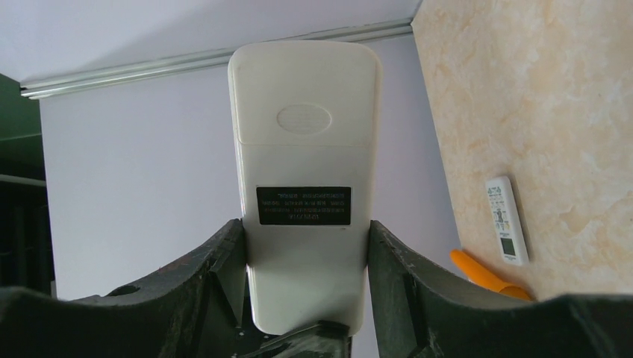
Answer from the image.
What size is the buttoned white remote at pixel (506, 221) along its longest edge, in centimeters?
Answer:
Roughly 13.1 centimeters.
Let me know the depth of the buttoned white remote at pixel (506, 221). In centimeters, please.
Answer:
Roughly 46.9 centimeters.
